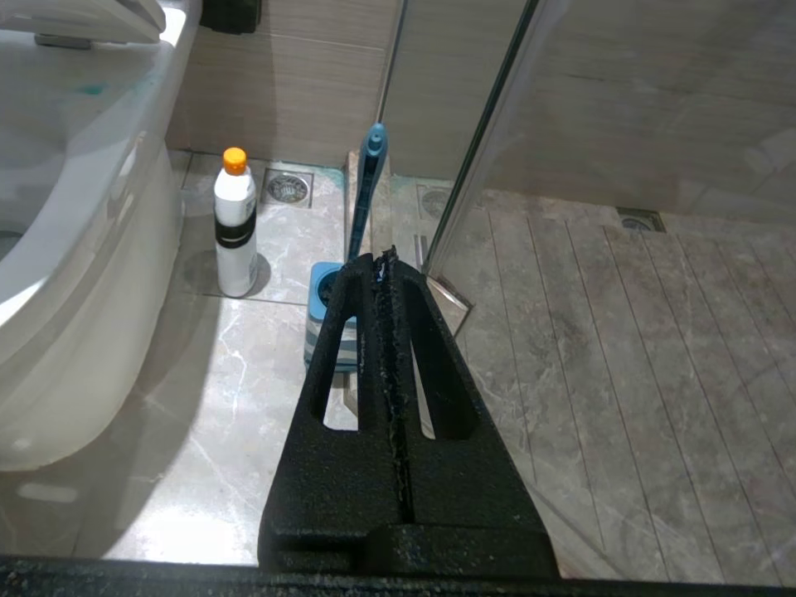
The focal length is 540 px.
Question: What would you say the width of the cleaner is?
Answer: Around 0.062 metres across.

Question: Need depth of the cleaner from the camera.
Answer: I'd say 0.771 metres.

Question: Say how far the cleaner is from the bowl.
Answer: Around 0.366 metres.

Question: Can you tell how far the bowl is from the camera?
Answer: Estimated at 0.432 metres.

